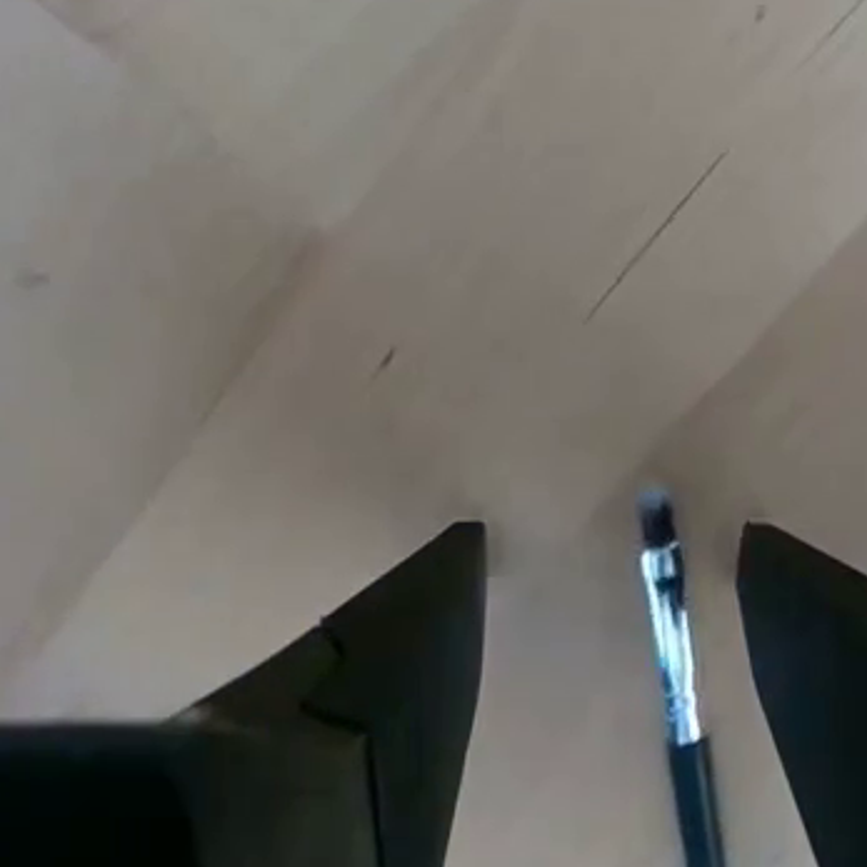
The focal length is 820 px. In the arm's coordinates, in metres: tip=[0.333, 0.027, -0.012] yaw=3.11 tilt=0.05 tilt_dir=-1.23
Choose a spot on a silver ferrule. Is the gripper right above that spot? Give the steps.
Silver ferrule: pixel (673, 653)
Where the gripper would land: (624, 556)
Offset right in the picture: about 0.008 m
Offset up in the picture: about -0.016 m
Picture right, in the arm's axes = (cos(yaw), sin(yaw)) = (cos(3.11), sin(3.11)) = (-1.000, 0.032)
Picture up, in the arm's axes = (-sin(yaw), cos(yaw)) = (-0.032, -1.000)
Move = offset right * picture right + offset up * picture up = 0.008 * (-1.000, 0.032) + (-0.016) * (-0.032, -1.000) = (-0.007, 0.016) m
Target = tip + move = (0.333, 0.027) + (-0.007, 0.016) = (0.326, 0.043) m
Length of the move = sqrt((-0.007)^2 + 0.016^2) = 0.017 m
Lined up (within 0.02 m)? 0.017 < 0.02, so yes
